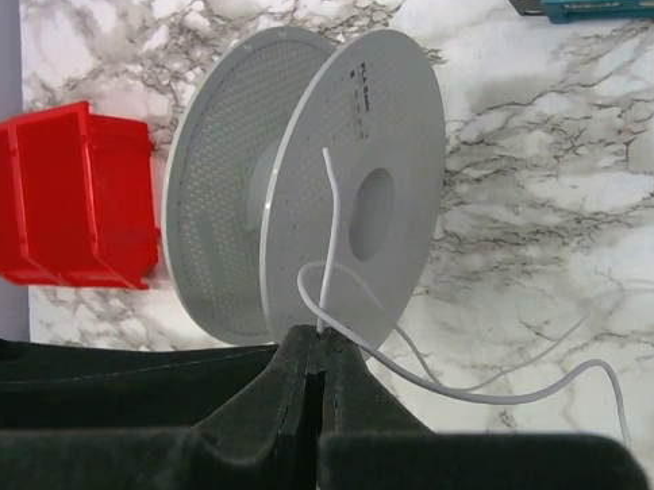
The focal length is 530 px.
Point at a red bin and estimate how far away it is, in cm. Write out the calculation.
Position in the image: (54, 180)
Edges: (50, 109), (63, 284)
Size in the image = √((63 − 50)² + (284 − 109)²) = 175 px
Physical size ≈ 18.4 cm
Depth = focal length × physical size ÷ size in the image = 530 × 18.4 ÷ 175 = 55.7 cm
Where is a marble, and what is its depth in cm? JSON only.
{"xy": [610, 153], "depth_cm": 33.3}
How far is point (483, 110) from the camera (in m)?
0.371
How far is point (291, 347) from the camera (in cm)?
12.1
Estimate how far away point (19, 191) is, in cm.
53.2
